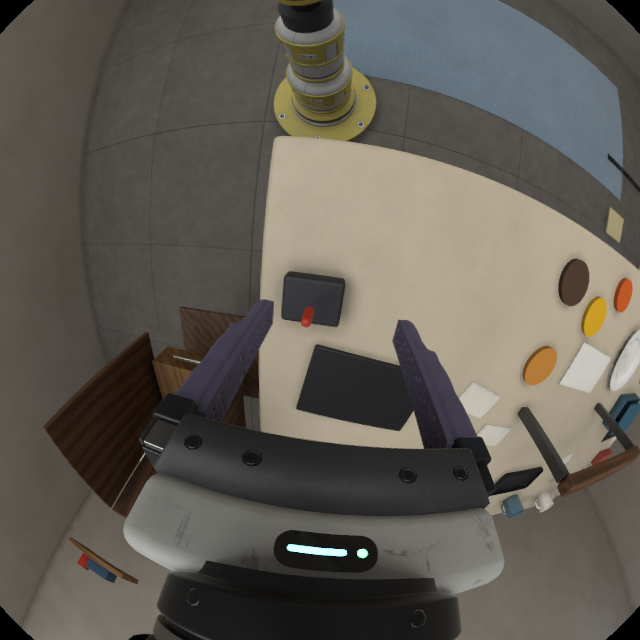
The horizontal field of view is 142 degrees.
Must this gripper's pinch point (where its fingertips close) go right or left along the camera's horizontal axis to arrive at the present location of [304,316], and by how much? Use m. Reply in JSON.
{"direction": "left", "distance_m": 0.031}

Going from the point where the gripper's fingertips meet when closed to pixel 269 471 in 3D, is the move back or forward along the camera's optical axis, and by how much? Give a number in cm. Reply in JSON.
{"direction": "back", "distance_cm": 11.8}

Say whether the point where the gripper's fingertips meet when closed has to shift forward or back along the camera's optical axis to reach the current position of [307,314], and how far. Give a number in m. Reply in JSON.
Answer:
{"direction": "forward", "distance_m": 0.189}

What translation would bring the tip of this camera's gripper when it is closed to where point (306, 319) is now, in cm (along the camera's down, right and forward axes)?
(-0.2, -2.8, 17.7)

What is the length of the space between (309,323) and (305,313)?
2.1 centimetres

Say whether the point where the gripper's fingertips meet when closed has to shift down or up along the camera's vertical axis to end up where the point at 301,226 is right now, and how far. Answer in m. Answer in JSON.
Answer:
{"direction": "up", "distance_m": 0.153}

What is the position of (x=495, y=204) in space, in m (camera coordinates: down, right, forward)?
(-0.202, 0.307, 0.348)

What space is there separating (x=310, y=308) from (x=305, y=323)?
4.0 centimetres

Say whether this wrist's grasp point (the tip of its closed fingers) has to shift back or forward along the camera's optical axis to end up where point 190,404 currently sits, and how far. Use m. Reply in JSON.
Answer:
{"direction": "back", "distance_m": 0.096}

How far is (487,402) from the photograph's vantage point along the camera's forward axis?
52.4 cm

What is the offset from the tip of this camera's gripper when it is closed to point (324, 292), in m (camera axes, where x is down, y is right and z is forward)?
(-0.045, -0.003, 0.241)

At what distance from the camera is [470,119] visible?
0.769 metres

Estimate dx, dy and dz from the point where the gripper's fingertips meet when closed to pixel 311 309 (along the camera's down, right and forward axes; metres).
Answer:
(-0.016, -0.022, 0.209)

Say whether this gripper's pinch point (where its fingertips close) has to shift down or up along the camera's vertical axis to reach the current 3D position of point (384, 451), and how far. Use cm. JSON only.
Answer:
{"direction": "down", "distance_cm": 3.2}

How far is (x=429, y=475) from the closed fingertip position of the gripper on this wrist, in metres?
0.124

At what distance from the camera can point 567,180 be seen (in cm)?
78.0

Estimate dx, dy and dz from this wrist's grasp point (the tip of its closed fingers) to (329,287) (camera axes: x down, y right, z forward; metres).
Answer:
(-0.052, 0.005, 0.237)

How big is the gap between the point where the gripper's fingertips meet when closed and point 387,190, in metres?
0.300

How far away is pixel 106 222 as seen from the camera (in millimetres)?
1084
